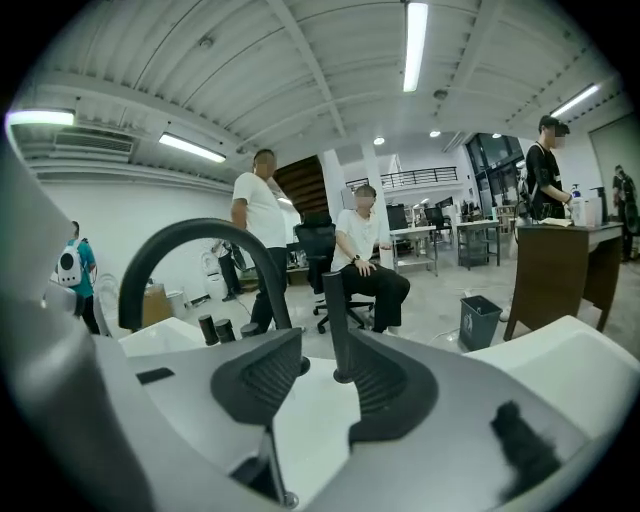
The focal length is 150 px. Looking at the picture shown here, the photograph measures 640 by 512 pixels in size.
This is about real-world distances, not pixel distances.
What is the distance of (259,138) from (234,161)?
939 mm

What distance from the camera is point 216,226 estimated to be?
15.6cm

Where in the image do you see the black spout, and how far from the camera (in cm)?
[190, 235], 13.0 cm

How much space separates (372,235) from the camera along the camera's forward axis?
133.1 centimetres

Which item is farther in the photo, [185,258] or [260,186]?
[185,258]

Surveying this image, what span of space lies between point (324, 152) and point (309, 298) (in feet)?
10.067

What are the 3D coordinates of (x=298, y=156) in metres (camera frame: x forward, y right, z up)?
(2.884, -0.499, 2.125)

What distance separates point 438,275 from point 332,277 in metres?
2.730

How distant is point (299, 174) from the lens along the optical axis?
3706mm

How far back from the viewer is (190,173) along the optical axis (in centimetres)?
266.1

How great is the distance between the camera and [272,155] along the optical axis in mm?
1175

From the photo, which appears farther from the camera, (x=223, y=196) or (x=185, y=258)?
(x=223, y=196)

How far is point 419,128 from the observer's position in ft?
7.055

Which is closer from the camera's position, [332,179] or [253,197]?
[253,197]

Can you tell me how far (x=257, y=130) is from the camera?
214.2 centimetres

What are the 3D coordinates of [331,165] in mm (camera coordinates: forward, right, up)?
(3464, 242, 2262)

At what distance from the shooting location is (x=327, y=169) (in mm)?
3085

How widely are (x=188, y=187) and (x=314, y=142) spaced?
2994 mm
